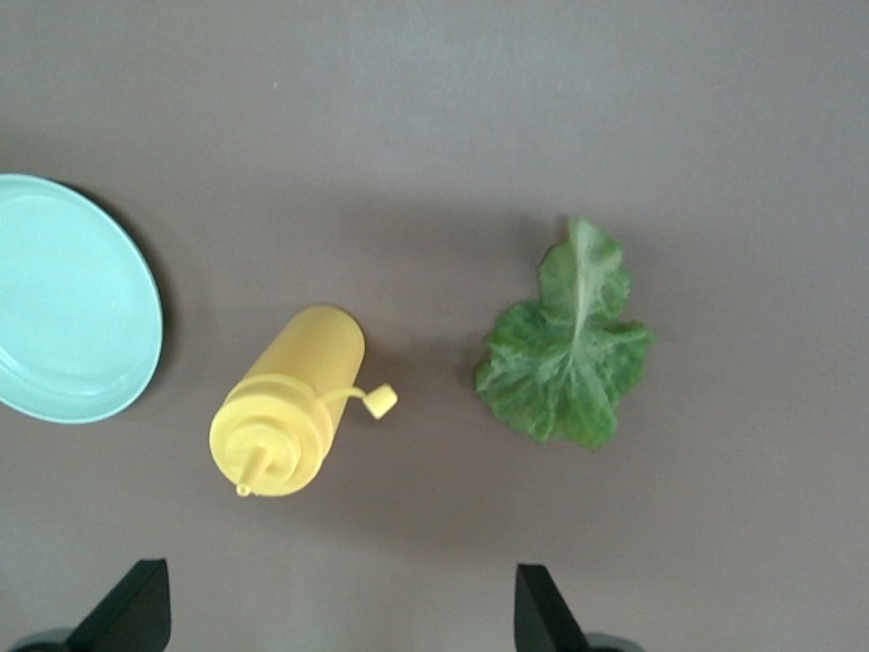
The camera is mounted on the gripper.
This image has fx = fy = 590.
Input: Is the yellow squeeze bottle left or right of the robot hand? Answer in JSON.
Output: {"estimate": "left"}
Input: For a straight-on approach to the mint green plate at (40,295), what lateral and vertical repositioning does the gripper need first, in centimetres? Round it. Answer in JSON. Count right and up as positive.
Output: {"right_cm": -27, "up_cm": 8}
Input: gripper cam: up or down to line up with the green lettuce leaf? Answer in JSON.
Output: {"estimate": "up"}
Input: Lateral offset, tool tip to the green lettuce leaf, in centimetres? Round it. Answer in JSON. Count right as positive.
Output: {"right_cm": 14}
Input: How much does the wrist need to advance for the fingertips to be even with the green lettuce leaf, in centimetres? Round it. Answer in JSON.
Output: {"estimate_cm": 26}
